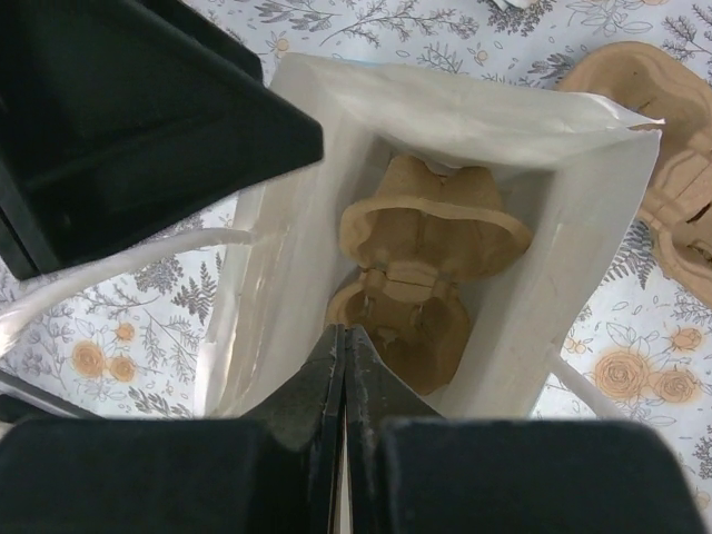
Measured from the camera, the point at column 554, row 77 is 38 cm away.
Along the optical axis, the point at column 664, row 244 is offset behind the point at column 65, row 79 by 23 cm.
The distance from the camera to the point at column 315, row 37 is 41 cm.
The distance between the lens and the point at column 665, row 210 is 33 cm.
